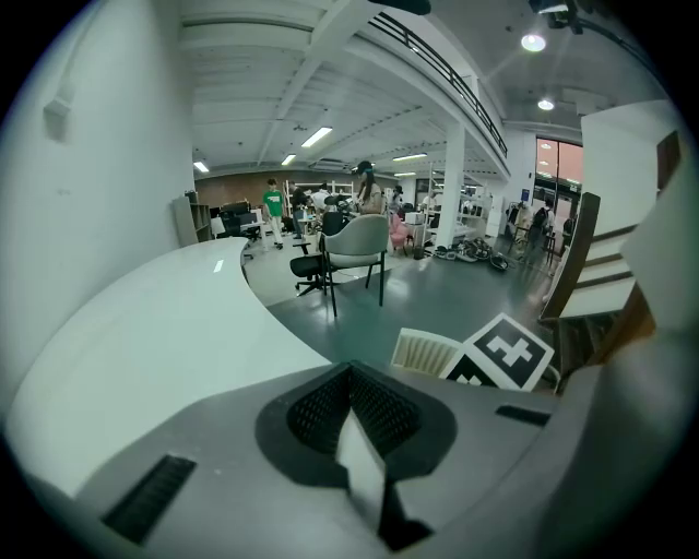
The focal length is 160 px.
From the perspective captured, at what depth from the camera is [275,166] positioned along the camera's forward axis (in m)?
4.503

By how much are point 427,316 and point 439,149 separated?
15.472 ft

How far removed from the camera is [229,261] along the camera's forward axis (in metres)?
0.343

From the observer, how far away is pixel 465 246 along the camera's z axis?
2.728 metres

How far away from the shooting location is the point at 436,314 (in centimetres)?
131.8

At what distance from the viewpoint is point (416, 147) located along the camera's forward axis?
3816mm

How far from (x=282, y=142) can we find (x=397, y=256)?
3938 mm

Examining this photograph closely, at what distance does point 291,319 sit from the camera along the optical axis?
128.3 cm

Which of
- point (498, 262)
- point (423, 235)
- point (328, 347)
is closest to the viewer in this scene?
point (328, 347)

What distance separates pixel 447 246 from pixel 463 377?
3.097 meters

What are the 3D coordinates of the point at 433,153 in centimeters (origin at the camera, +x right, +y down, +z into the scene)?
(254.3, -379.9, 391.8)

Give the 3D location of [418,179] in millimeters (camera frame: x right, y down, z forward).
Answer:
(2314, -3290, 4694)

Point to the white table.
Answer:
(165, 329)

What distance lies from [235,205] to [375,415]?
4042 mm

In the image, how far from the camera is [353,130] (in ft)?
9.832

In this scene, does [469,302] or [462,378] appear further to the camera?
[469,302]

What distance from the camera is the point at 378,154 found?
4606 mm

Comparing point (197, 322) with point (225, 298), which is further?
point (225, 298)
